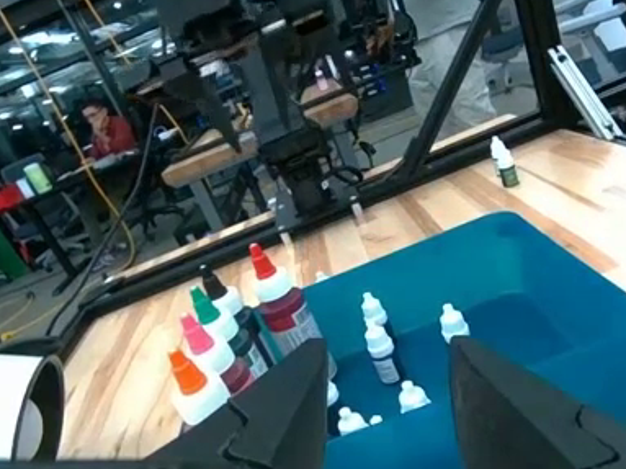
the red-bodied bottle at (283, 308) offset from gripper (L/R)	2 in left
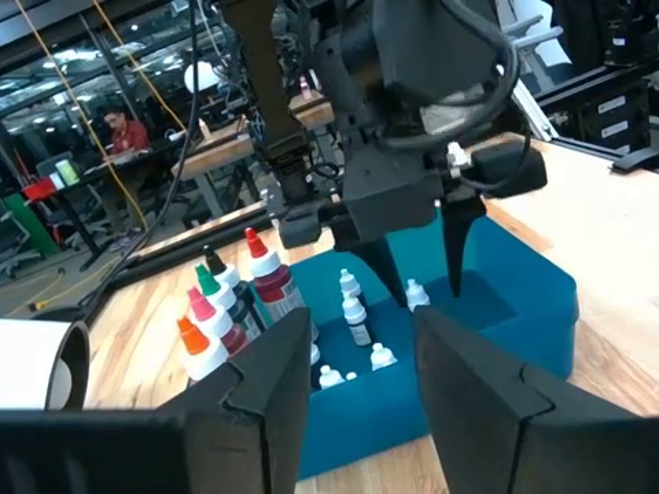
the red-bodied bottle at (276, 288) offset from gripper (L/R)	2 in left
